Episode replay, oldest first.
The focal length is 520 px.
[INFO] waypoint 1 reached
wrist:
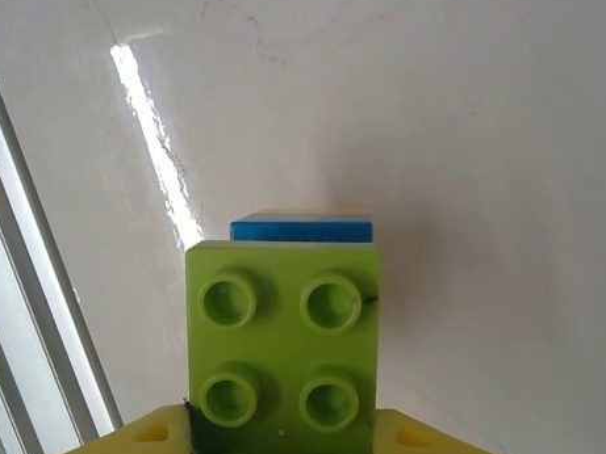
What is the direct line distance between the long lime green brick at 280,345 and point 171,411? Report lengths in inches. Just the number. 0.9
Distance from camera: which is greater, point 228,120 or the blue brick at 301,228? point 228,120
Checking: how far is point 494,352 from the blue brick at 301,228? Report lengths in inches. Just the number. 4.3
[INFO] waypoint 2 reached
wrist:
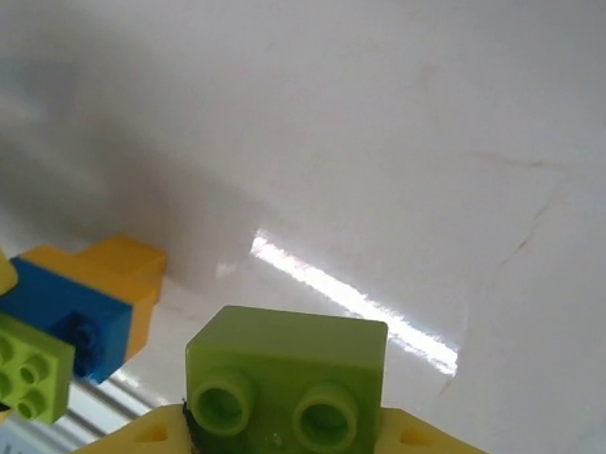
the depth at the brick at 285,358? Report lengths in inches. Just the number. 3.1
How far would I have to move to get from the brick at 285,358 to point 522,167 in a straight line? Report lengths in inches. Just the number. 6.9
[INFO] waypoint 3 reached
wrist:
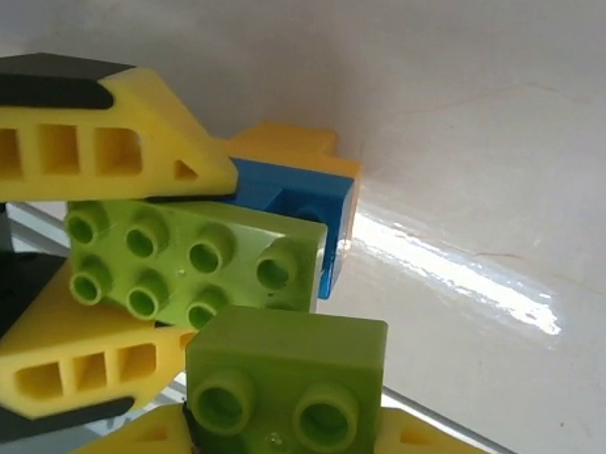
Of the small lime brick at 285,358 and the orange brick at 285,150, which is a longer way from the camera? orange brick
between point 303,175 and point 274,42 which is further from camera point 274,42
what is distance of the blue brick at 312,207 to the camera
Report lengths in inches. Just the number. 5.3
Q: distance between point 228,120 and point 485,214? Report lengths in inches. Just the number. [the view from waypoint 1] 3.8
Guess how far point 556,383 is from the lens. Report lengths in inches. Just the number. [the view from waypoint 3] 8.8
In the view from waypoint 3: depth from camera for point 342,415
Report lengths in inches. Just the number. 3.1
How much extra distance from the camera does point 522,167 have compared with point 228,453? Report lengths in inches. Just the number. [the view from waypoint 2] 5.4
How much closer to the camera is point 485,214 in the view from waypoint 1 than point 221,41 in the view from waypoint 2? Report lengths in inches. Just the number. 2.2
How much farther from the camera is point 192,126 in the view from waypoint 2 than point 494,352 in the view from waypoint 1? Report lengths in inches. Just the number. 2.6
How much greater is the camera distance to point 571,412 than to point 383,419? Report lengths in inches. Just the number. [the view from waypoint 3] 5.6
